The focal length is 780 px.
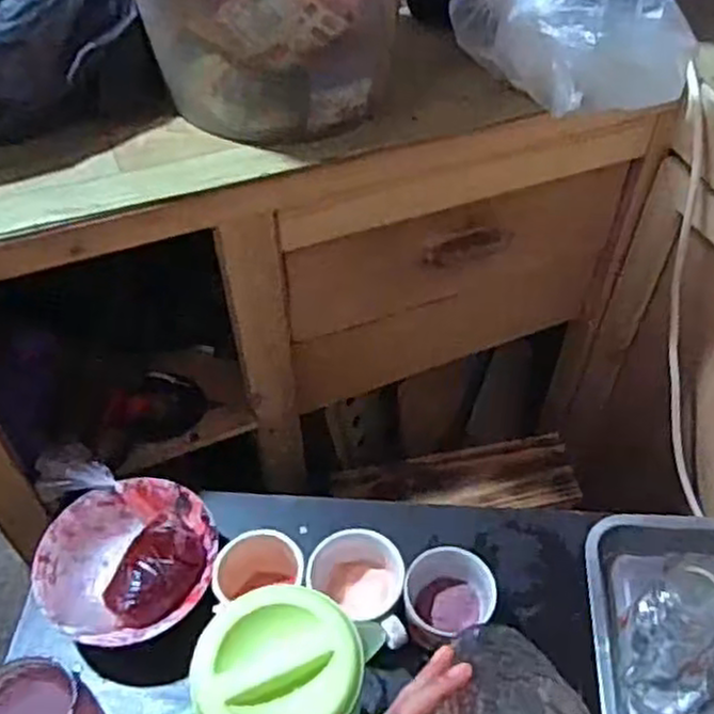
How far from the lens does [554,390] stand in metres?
1.22

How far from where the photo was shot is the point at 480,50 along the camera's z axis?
0.69 meters

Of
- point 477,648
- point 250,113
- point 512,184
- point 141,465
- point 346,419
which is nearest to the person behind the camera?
point 477,648

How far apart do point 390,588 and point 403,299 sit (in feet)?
1.06

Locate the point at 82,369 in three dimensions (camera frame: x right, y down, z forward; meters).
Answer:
(-0.284, 0.016, 0.859)

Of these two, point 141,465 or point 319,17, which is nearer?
point 319,17

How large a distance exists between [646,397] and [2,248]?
2.547 ft

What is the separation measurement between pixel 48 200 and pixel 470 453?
582 mm

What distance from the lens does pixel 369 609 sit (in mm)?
693

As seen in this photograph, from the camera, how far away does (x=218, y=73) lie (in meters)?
0.65

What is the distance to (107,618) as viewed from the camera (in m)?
0.70

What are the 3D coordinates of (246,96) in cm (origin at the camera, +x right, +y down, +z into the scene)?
(-8.8, -21.4, 67.0)

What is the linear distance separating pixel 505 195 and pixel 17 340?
511 millimetres

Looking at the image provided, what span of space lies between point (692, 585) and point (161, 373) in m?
0.60

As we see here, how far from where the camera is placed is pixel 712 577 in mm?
614

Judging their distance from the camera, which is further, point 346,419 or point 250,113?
point 346,419

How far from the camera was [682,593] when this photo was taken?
62.4 cm

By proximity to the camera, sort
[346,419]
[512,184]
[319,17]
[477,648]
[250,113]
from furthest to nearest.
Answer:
1. [346,419]
2. [512,184]
3. [250,113]
4. [319,17]
5. [477,648]

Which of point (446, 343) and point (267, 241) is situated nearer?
point (267, 241)

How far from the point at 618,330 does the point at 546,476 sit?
0.24 metres

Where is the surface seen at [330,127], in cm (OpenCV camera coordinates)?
(-2.0, -20.3, 71.3)

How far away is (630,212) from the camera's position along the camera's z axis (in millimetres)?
913

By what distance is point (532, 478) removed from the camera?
3.130 ft
